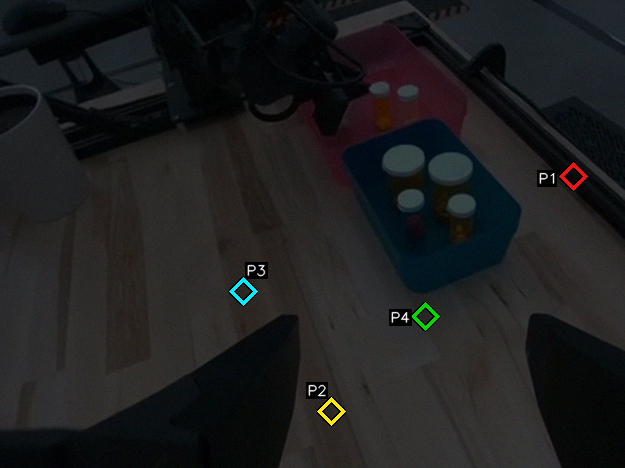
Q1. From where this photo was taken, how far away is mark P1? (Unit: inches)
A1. 20.4 inches

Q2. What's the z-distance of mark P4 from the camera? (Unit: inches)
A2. 17.8 inches

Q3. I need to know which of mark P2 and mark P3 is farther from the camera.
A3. mark P3

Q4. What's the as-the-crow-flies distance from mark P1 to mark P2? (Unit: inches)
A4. 14.8 inches

